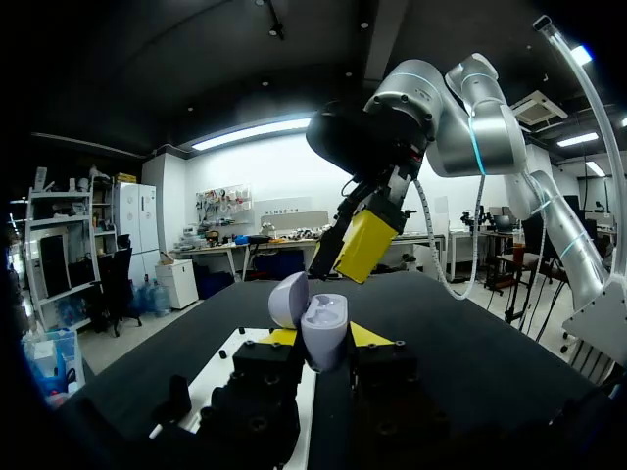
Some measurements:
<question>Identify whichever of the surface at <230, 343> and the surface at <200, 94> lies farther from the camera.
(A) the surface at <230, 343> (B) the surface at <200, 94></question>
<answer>B</answer>
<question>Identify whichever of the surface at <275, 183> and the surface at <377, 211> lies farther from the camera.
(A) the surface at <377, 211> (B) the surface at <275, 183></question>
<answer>B</answer>
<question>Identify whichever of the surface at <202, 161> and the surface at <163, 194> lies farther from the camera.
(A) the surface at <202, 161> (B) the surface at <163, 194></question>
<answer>A</answer>
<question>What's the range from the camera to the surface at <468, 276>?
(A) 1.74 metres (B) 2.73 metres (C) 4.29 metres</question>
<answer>B</answer>
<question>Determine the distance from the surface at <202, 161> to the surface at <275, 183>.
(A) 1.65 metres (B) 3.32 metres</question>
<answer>A</answer>
